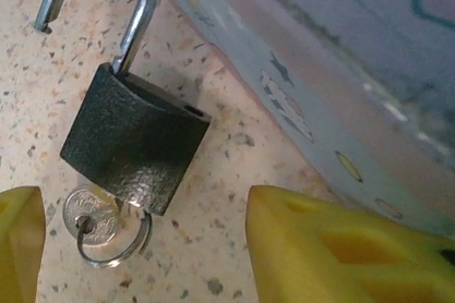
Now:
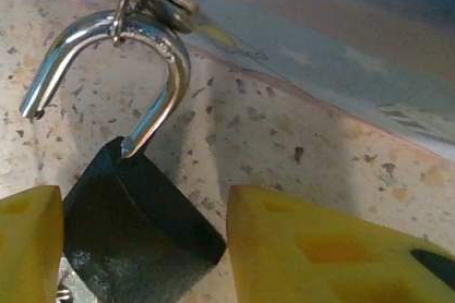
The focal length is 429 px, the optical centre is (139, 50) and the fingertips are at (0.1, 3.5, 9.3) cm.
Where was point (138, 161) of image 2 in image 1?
[127, 74]
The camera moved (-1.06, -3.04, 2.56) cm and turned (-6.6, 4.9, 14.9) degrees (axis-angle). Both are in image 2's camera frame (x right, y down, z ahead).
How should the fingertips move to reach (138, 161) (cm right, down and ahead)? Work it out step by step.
In image 1: (127, 74)
Lens distortion: small
Corrected for the turn = (127, 74) rotated by (6.6, -4.9, -14.9) degrees = (91, 32)
Shift in y = 32 - 161 = -129 px
Pixels from centre = 32 - 50 = -18 px
Depth = (focal length * move down - pixels from centre * move ahead) / shift = (429 * (-3.04) - (-18) * 2.56) / (-129) = (-1304.16 - (-46.08)) / (-129) = -1258.08 / (-129) = 9.8 cm
Right of the camera = (x - centre x) * depth / focal length = (138 - 139) * 9.8 / 429 = 0.0 cm
Down from the camera = (y - centre y) * depth / focal length = (161 - 50) * 9.8 / 429 = 2.5 cm
Offset = (right, down, depth) - fingertips = (0.0, 2.5, 9.8) - (0.1, 3.5, 9.3) = (-0.1, -1.0, 0.5) cm
Would the fingertips close on that exact spot? maybe
